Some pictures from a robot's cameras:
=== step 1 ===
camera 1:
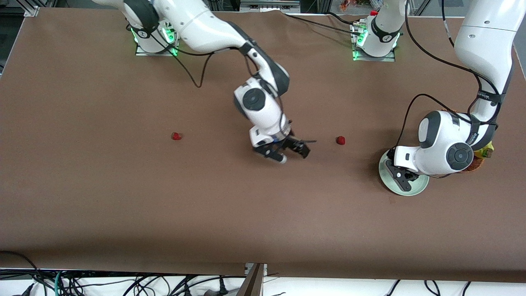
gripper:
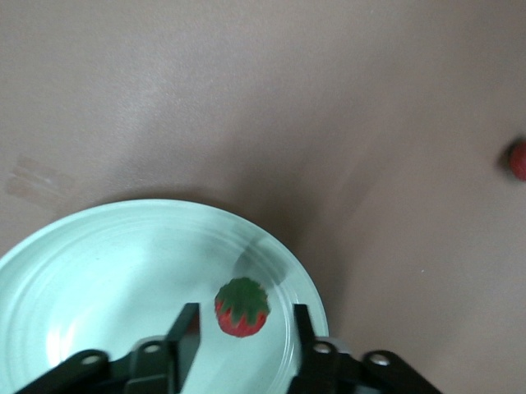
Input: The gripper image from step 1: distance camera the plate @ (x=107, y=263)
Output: The plate @ (x=107, y=263) appears at a camera distance of 0.182m.
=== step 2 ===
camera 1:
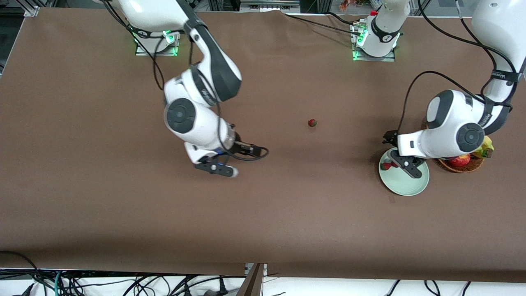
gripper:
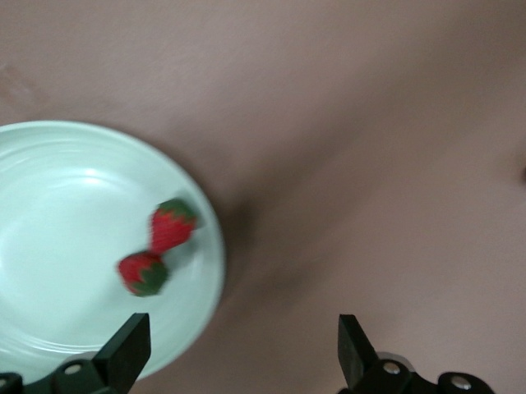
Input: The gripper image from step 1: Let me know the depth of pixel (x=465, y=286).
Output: From the lens, pixel (x=465, y=286) is about 0.234m away.
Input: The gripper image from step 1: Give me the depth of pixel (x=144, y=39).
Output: The range from the camera to pixel (x=144, y=39) is 0.171m.
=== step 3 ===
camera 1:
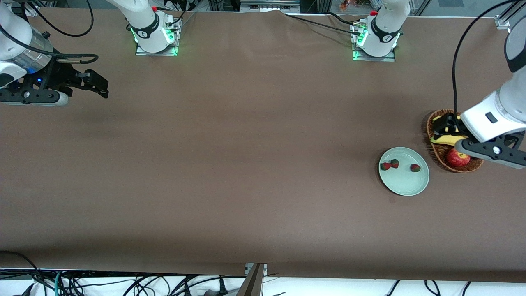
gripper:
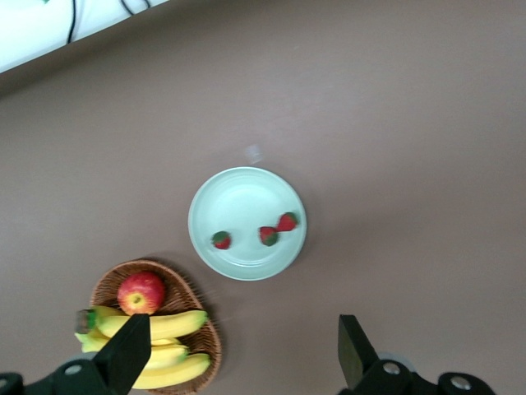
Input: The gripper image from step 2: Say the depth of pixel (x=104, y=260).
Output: The scene depth at pixel (x=104, y=260) is 0.236m.
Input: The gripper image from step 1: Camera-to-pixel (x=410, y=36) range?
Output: Along the camera's viewing axis, pixel (x=410, y=36) is 0.195m out.
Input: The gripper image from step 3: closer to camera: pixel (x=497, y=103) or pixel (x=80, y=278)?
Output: Depth-wise, of pixel (x=497, y=103) and pixel (x=80, y=278), the nearer is pixel (x=497, y=103).
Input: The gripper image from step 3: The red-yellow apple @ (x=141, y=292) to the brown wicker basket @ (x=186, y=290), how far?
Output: The segment joining the red-yellow apple @ (x=141, y=292) and the brown wicker basket @ (x=186, y=290) has a length of 0.076m.
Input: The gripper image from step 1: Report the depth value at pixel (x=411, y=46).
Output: The distance between the camera and pixel (x=411, y=46) comes out to 0.196m.
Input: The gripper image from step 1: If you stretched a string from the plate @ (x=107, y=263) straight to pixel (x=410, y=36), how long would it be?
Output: The Euclidean distance from the plate @ (x=107, y=263) to pixel (x=410, y=36) measures 0.227m.
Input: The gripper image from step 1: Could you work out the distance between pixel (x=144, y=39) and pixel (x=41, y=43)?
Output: Measured point to point, pixel (x=144, y=39) and pixel (x=41, y=43) are 0.051m apart.
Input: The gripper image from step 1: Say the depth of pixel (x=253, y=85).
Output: Looking through the camera, pixel (x=253, y=85) is about 0.185m away.
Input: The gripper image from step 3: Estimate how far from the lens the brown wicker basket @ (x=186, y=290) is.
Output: The scene depth at the brown wicker basket @ (x=186, y=290) is 0.565m.
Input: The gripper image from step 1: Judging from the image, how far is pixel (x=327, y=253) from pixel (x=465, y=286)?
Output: Pixel (x=465, y=286) lies at a distance from pixel (x=327, y=253) of about 0.114m.
